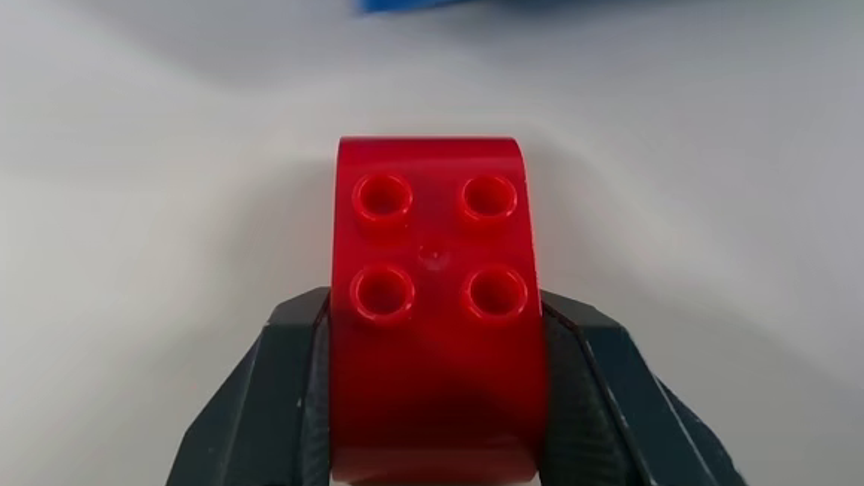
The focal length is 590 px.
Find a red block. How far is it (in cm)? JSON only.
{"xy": [432, 303], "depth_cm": 8.5}
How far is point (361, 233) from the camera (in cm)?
9.0
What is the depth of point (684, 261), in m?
0.104
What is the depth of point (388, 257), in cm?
8.8
